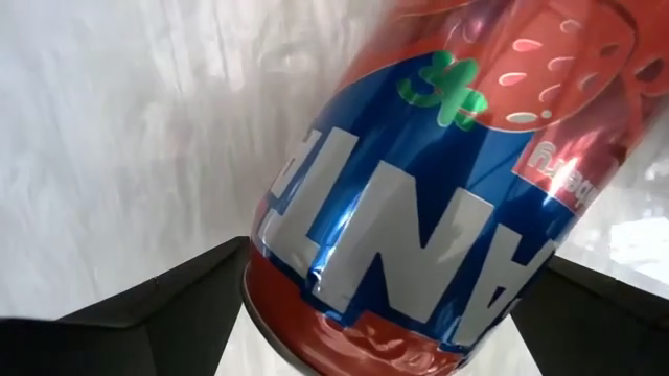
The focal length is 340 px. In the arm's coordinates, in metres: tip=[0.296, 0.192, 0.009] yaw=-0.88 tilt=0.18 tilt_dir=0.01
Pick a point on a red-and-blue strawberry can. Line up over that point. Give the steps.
Red-and-blue strawberry can: pixel (418, 210)
Going straight down, the gripper lands at: (368, 250)
Offset right in the image ≈ 0.001 m
Offset up in the image ≈ 0.024 m
Image right, in the arm's axes = (cos(yaw), sin(yaw)) = (cos(-0.88), sin(-0.88)) = (0.637, -0.771)
Image up, in the arm's axes = (-sin(yaw), cos(yaw)) = (0.771, 0.637)
Move = offset right · image right + offset up · image up = 0.001 · (0.637, -0.771) + 0.024 · (0.771, 0.637) = (0.019, 0.015) m
Target = tip + move = (0.296, 0.192) + (0.019, 0.015) = (0.315, 0.207) m
Length of the move = √(0.019² + 0.015²) = 0.024 m
Already lined up (within 0.02 m)? 0.024 ≥ 0.02, so no
